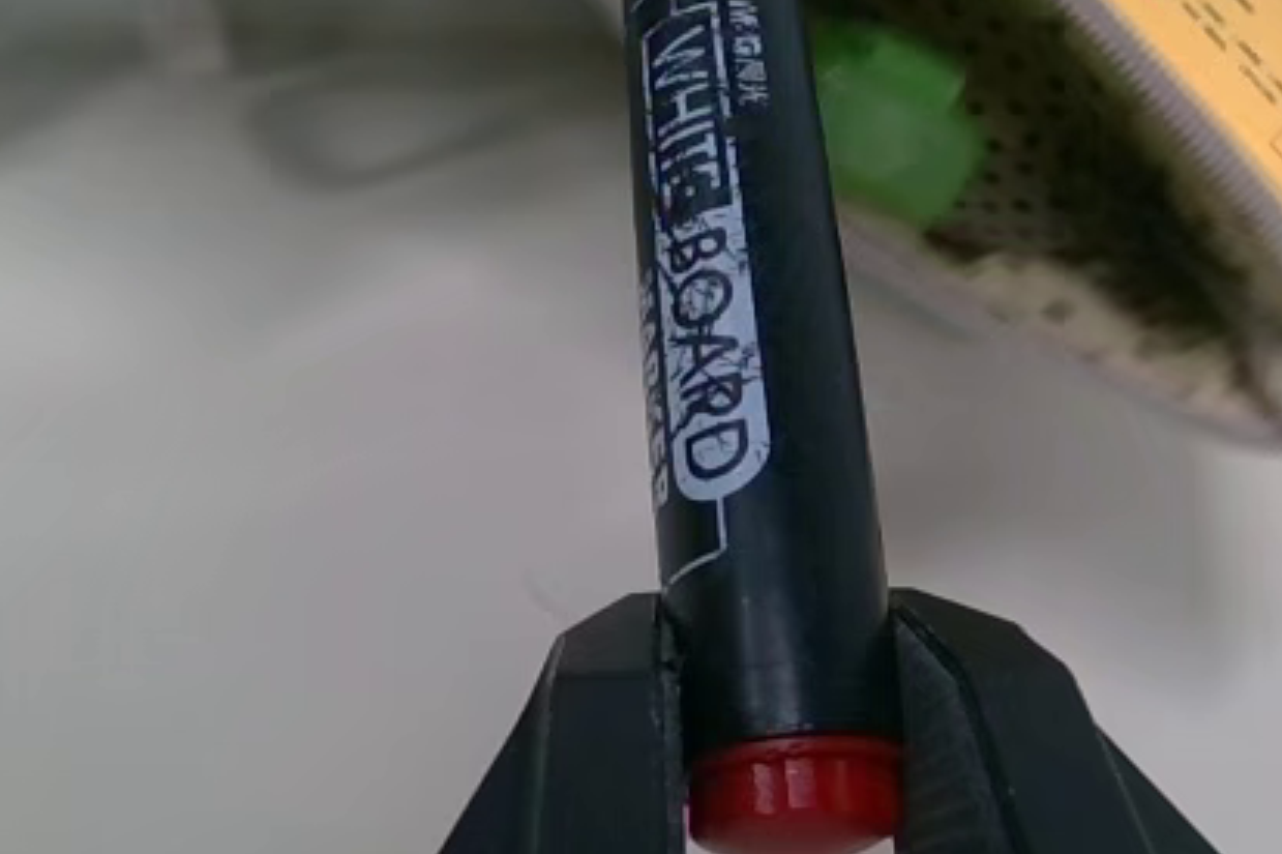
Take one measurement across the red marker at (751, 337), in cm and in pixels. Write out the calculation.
True span ≈ 1.8 cm
Opposite edges: (645, 350), (851, 325)
Apparent span = √((851 − 645)² + (350 − 325)²) = 208 px
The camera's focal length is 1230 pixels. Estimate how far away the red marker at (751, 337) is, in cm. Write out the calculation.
Distance from the camera = focal length × true span / apparent span = 1230 × 1.8 / 208 = 10.6 cm
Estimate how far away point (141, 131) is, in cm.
19.0
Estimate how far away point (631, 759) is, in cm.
7.2
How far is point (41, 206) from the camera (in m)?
0.18
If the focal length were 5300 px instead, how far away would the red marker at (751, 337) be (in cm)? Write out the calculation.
Distance from the camera = focal length × true span / apparent span = 5300 × 1.8 / 208 = 45.9 cm
